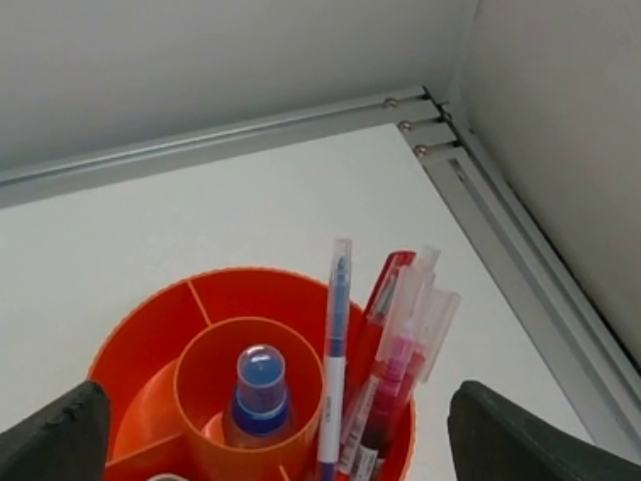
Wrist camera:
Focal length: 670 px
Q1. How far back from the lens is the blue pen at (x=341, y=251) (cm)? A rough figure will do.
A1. ~30 cm

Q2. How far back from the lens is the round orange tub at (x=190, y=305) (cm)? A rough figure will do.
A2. ~33 cm

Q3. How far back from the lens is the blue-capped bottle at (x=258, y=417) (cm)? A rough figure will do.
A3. ~25 cm

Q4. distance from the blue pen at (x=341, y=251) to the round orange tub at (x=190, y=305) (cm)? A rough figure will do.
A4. ~8 cm

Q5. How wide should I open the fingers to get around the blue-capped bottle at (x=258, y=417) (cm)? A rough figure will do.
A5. ~2 cm

